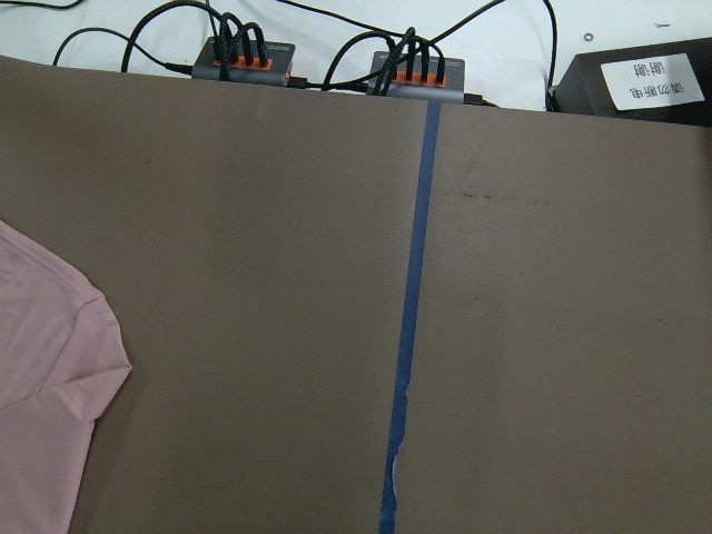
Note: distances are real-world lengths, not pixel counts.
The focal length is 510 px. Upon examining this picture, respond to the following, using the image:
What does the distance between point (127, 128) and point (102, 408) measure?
0.217 meters

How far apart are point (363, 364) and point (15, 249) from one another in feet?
0.897

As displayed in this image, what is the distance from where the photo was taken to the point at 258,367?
1.167 feet

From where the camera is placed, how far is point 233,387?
352 millimetres

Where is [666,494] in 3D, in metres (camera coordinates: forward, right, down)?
(0.328, 0.198, 0.147)

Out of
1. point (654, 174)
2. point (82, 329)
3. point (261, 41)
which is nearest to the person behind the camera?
point (82, 329)

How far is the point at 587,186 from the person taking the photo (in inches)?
15.33

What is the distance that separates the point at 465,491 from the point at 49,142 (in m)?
0.405

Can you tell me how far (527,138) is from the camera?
402 millimetres

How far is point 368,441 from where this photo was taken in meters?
0.340

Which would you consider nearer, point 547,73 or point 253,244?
point 253,244

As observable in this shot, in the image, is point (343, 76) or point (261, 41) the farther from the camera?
point (343, 76)

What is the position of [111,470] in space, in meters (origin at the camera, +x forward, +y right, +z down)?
(0.338, -0.162, 0.135)

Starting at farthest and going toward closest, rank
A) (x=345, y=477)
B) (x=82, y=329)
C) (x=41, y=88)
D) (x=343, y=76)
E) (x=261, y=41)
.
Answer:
(x=343, y=76) > (x=261, y=41) > (x=41, y=88) > (x=82, y=329) > (x=345, y=477)

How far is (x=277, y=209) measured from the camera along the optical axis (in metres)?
0.389

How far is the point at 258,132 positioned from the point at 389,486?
0.278 metres

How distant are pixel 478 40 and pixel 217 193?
0.338m

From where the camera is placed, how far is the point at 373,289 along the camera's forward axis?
37.0 centimetres

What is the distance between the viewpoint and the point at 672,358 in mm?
352

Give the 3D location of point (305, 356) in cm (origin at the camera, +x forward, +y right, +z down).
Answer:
(35.7, -3.6, 6.3)

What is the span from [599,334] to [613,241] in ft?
0.232

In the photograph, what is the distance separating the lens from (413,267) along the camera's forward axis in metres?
0.374

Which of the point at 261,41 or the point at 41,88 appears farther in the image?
the point at 261,41
